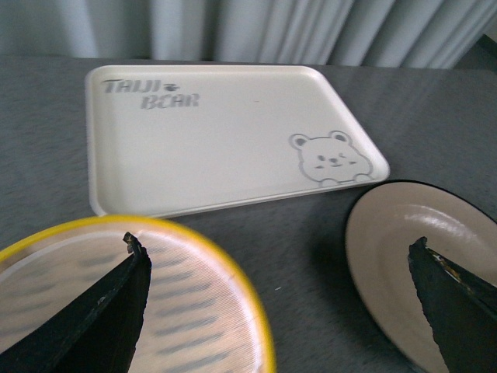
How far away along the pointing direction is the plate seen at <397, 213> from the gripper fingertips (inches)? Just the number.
8.6
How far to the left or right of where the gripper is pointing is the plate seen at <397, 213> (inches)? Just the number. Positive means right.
6.5
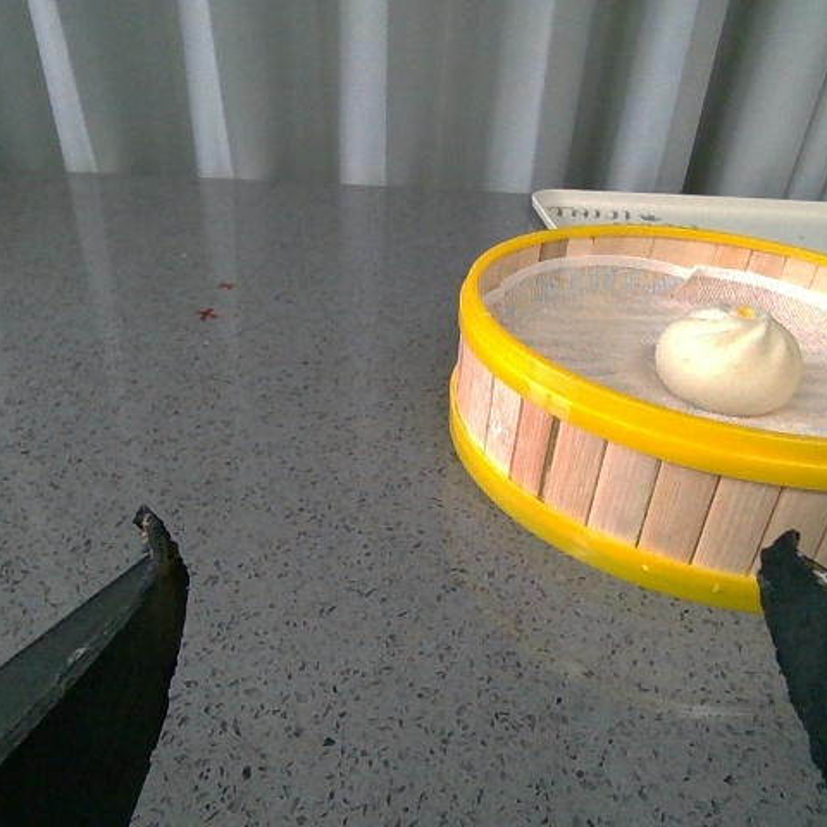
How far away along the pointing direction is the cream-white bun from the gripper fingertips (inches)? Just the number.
6.8
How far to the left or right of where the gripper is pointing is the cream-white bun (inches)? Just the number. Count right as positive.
4.8
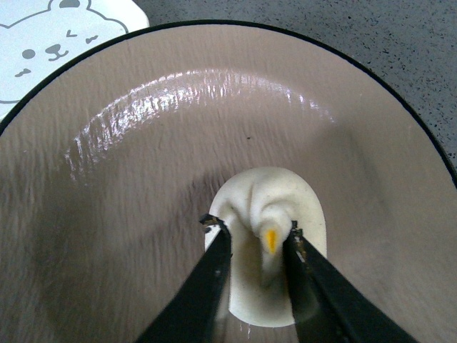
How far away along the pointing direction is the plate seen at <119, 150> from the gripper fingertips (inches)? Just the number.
2.4
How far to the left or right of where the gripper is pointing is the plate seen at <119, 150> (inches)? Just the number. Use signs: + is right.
-2.6
